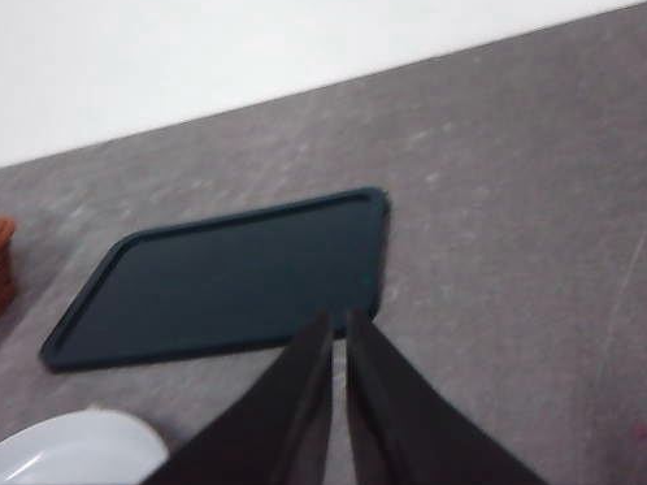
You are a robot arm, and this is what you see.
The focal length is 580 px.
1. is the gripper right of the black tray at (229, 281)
yes
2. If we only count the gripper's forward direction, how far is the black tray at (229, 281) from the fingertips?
roughly 29.4 cm
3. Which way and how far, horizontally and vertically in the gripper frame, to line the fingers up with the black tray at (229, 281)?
left by 8.4 cm, down by 16.0 cm
